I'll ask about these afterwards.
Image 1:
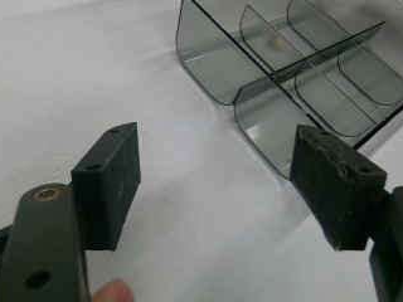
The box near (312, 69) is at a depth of 20.5 cm.
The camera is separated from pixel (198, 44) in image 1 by 16.2 cm.
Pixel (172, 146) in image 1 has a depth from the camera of 15.3 cm.
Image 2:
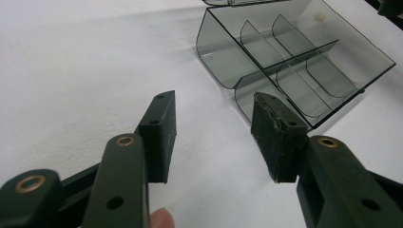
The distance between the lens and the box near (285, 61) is 19.9 cm.
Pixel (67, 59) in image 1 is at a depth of 16.6 cm.
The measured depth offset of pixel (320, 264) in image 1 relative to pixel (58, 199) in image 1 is 6.8 cm.
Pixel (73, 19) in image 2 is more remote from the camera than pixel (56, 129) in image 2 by 5.0 cm.
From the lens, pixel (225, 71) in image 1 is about 15.4 cm away.
